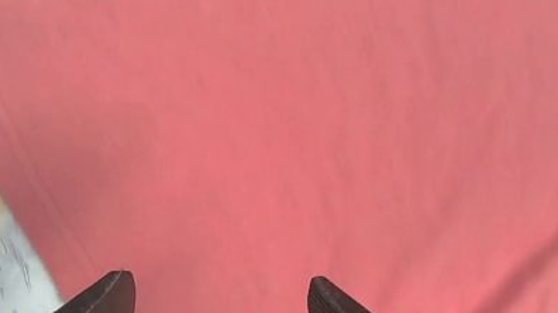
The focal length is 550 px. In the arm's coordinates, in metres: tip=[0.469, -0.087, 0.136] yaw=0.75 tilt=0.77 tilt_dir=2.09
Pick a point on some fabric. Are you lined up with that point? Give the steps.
Fabric: at (234, 88)
Going straight down, the gripper lands at: (165, 223)
Gap right in the image ≈ 0.033 m
Gap up in the image ≈ 0.065 m
Image right, in the arm's axes = (cos(yaw), sin(yaw)) = (cos(0.75), sin(0.75)) = (0.732, 0.682)
Image up, in the arm's axes = (-sin(yaw), cos(yaw)) = (-0.682, 0.732)
Move = gap right * image right + gap up * image up = 0.033 * (0.732, 0.682) + 0.065 * (-0.682, 0.732) = (-0.020, 0.070) m
Target = tip + move = (0.469, -0.087) + (-0.020, 0.070) = (0.449, -0.017) m
Length of the move = sqrt((-0.020)^2 + 0.070^2) = 0.073 m
Lined up (within 0.02 m)? 0.073 >= 0.02, so no
